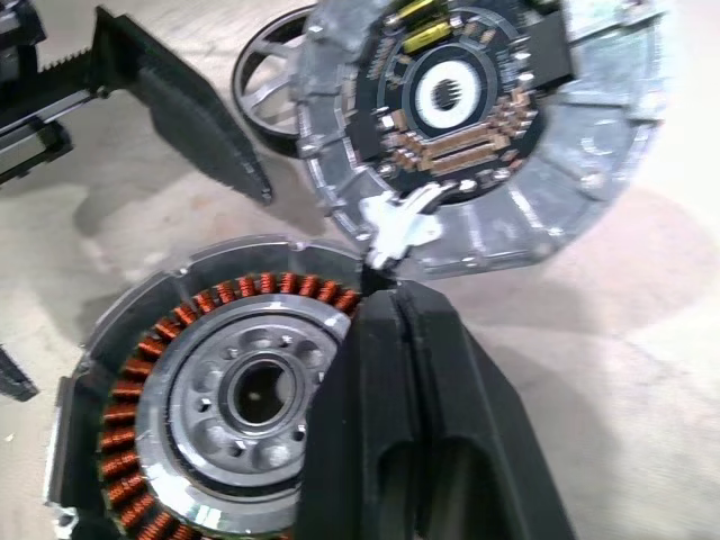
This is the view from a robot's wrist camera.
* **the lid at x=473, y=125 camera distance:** 11.2 centimetres
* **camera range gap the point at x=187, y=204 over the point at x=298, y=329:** 7.2 centimetres
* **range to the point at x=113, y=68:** 14.5 centimetres
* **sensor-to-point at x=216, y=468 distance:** 10.6 centimetres
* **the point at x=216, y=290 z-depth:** 13.9 centimetres
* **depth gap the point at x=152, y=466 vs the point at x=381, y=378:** 4.2 centimetres
